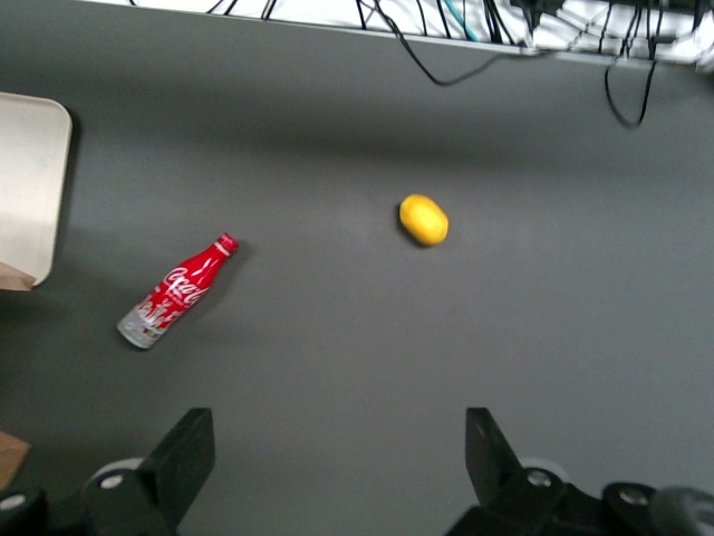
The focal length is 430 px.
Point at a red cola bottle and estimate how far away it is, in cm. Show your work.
Pixel: (175, 292)
Endpoints: (128, 340), (232, 239)
Size in the image = sqrt((232 - 128)^2 + (340 - 239)^2) = 145 px
Real size: about 19.6 cm
Depth = focal length * real size / size in the image = 430 * 19.6 / 145 = 58.1 cm
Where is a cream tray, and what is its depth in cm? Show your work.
Pixel: (28, 178)
Endpoints: (36, 97), (36, 285)
Size in the image = 285 - 97 = 188 px
Real size: about 27.1 cm
Depth = focal length * real size / size in the image = 430 * 27.1 / 188 = 62.0 cm
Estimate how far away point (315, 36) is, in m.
0.666
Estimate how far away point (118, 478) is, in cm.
9.7
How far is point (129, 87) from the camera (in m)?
0.630
